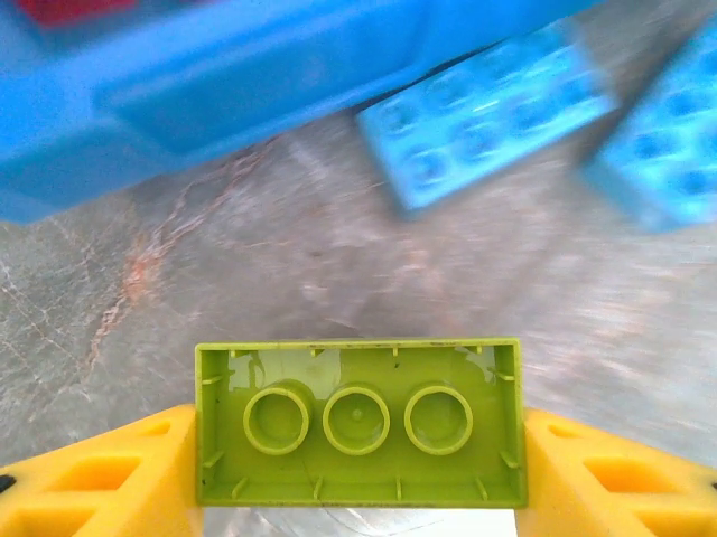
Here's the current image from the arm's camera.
Q: What's the z-distance of the yellow-green brick near [359, 421] from the camera? In m, please.
A: Looks like 0.087 metres.
Q: Checking: how far is the spot at pixel [133, 234] from my camera right now? In m, please.
A: The camera is 0.136 metres from the spot at pixel [133, 234].
Q: Give the depth of the spot at pixel [444, 182] relative to the camera. In m, please.
A: 0.120 metres, roughly.
